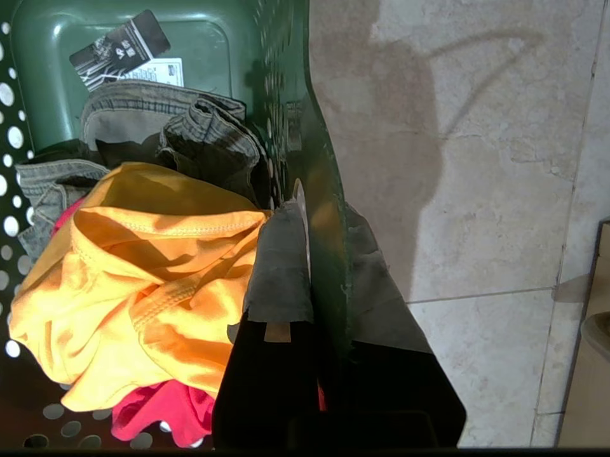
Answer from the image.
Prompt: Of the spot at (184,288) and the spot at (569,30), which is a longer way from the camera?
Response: the spot at (569,30)

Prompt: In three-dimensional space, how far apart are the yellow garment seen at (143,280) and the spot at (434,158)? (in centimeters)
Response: 35.8 cm

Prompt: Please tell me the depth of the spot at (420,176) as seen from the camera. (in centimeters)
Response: 48.4 cm

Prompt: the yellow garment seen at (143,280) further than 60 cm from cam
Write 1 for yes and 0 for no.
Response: 0

